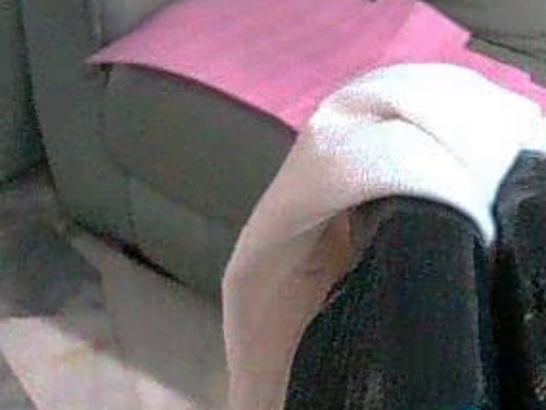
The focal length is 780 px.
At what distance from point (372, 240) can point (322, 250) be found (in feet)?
0.063

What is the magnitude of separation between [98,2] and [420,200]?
991mm

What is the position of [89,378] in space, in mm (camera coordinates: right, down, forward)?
(-233, 222, 1091)

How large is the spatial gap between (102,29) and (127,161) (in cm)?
18.3

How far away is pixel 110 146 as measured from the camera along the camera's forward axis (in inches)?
43.38

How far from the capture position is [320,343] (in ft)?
0.217

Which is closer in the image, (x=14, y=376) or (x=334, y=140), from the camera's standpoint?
(x=334, y=140)

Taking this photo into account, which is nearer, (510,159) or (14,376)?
(510,159)

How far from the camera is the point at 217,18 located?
3.361ft

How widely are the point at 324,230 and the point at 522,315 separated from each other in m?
0.030

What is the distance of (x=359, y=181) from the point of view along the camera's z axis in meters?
0.079

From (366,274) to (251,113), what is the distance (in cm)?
85.6

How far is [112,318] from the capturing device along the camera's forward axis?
117.1cm

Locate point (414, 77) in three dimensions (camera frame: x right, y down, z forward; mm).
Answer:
(17, -16, 93)

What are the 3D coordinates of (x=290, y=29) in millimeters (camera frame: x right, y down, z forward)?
(23, -239, 1056)

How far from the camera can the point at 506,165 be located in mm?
83

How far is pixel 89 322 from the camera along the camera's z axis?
116.1 centimetres

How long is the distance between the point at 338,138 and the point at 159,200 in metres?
1.030

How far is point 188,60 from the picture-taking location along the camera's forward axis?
935 millimetres

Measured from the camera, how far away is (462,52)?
1.102 m
